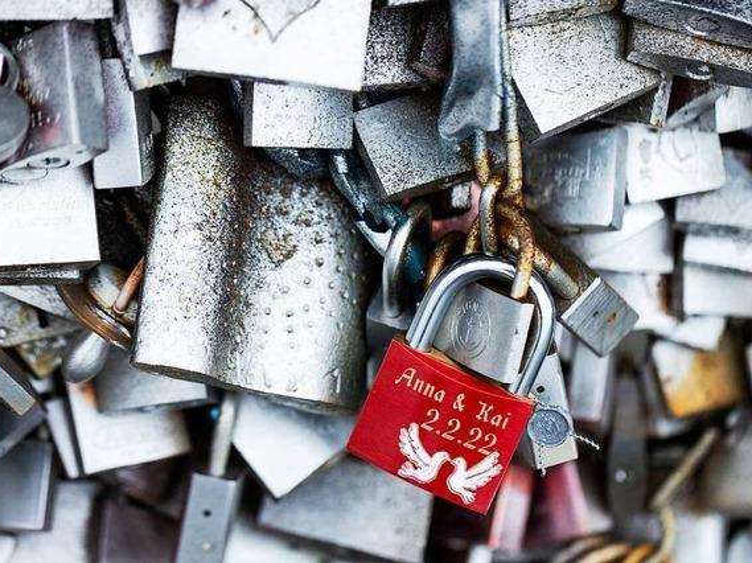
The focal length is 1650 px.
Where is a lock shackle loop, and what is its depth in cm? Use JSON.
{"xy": [467, 278], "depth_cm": 43.9}
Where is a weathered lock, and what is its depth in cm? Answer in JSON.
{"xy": [249, 271], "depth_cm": 46.7}
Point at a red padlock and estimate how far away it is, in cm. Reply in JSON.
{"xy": [448, 401], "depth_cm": 44.0}
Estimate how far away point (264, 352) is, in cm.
46.5
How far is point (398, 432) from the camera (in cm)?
44.7
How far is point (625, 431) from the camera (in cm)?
55.6
